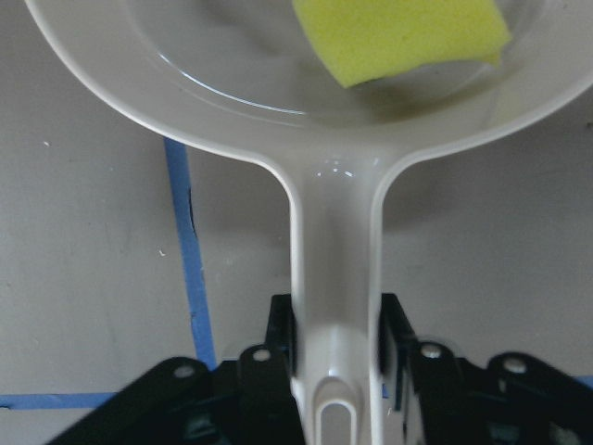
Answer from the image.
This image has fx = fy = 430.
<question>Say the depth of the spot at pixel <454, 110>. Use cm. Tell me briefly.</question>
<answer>16.5 centimetres or so.</answer>
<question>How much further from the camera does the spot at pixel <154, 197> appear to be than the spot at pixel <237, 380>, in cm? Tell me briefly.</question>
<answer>Approximately 11.2 centimetres.</answer>
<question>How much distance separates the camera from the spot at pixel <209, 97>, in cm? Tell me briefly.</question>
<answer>Around 18.6 centimetres.</answer>
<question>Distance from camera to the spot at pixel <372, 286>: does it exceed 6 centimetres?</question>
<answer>Yes</answer>
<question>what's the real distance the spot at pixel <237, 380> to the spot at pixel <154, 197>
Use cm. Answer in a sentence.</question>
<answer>I'd say 13.5 centimetres.</answer>
